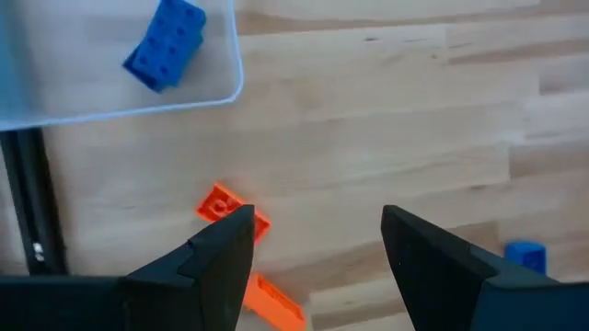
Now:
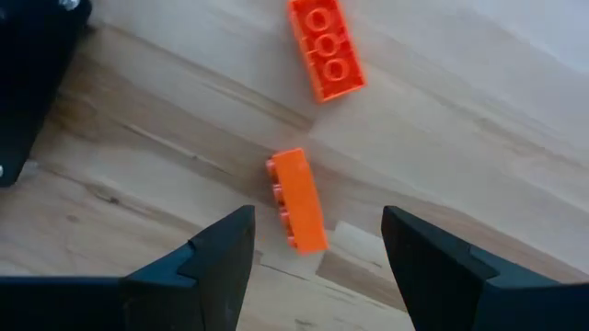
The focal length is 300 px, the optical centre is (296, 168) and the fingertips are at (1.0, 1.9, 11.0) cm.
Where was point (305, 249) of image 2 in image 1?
[287, 329]
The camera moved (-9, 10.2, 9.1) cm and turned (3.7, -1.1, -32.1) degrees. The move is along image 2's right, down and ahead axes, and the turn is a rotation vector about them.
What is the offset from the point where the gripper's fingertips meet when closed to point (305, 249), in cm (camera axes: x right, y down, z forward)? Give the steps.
Same point in image 1: (287, 329)
Lens distortion: small
Corrected for the turn = (287, 329) rotated by (-3.7, 1.1, 32.1) degrees = (200, 324)
Shift in x = 200 - 305 = -105 px
Pixels from centre = 200 - 296 = -96 px
Depth = (focal length * move right - pixels from centre * move ahead) / shift = (300 * (-9) - (-96) * 9.1) / (-105) = (-2700 - (-873.6)) / (-105) = -1826.4 / (-105) = 17.4 cm
Right of the camera = (x - centre x) * depth / focal length = (305 - 296) * 17.4 / 300 = 0.5 cm
Down from the camera = (y - centre y) * depth / focal length = (249 - 168) * 17.4 / 300 = 4.7 cm
From the fingertips = (right, down, depth) - fingertips = (0.5, 4.7, 17.4) - (1.0, 1.9, 11.0) = (-0.5, 2.8, 6.4) cm
Is that point where the fingertips would close? no
